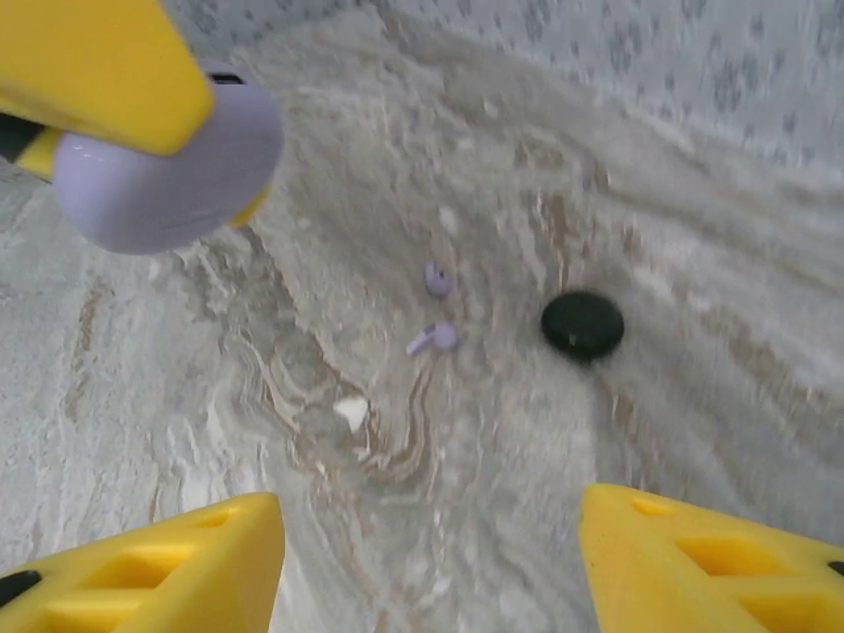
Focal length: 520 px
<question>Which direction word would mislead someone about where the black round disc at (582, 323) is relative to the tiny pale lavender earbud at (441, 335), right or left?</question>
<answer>left</answer>
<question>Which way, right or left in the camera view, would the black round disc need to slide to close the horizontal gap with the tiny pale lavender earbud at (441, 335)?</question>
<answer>left</answer>
